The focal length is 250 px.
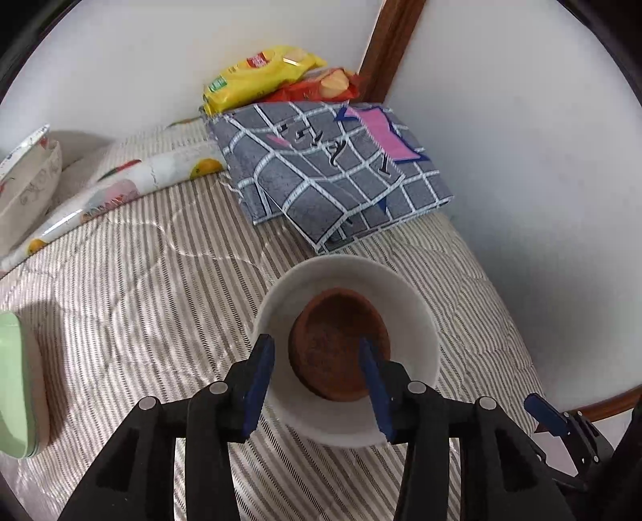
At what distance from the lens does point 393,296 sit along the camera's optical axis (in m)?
0.17

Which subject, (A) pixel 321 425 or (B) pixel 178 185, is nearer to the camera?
(A) pixel 321 425

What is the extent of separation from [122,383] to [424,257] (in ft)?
1.08

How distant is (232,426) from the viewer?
6.1 centimetres

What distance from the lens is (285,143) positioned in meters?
0.22

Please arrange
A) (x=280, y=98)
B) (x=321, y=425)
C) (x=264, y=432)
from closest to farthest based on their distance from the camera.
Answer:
(x=321, y=425)
(x=264, y=432)
(x=280, y=98)

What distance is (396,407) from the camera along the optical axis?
0.225 feet

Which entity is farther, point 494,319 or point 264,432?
point 494,319

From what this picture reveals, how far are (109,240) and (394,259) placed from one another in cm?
30.8

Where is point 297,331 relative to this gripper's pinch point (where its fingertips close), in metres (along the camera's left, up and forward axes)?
(0.011, 0.004, 0.013)

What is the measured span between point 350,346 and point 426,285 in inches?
5.54

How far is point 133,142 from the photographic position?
0.26 metres

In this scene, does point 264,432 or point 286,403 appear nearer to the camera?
point 286,403

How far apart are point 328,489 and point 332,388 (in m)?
0.10

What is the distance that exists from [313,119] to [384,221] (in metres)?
0.14

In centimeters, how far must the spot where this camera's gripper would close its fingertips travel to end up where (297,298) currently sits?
3.9

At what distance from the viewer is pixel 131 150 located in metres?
0.25

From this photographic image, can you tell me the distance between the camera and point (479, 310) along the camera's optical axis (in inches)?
10.06

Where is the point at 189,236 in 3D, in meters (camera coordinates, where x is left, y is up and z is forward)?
(0.123, 0.041, 0.213)

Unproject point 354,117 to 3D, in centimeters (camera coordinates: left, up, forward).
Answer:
(-4.6, 20.0, 25.6)

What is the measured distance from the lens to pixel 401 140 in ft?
0.95

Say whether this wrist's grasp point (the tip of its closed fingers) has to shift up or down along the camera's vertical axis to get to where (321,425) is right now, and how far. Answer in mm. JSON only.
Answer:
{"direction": "down", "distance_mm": 47}

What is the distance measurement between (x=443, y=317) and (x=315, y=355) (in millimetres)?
162

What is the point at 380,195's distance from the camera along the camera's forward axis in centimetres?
26.0

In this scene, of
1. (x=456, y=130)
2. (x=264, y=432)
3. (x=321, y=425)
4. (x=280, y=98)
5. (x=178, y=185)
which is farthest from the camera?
(x=456, y=130)

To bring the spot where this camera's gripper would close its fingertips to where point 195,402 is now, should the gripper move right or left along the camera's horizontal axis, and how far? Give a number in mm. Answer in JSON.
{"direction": "left", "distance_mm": 39}

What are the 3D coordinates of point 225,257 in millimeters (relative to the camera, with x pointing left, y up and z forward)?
(83, 20, 213)
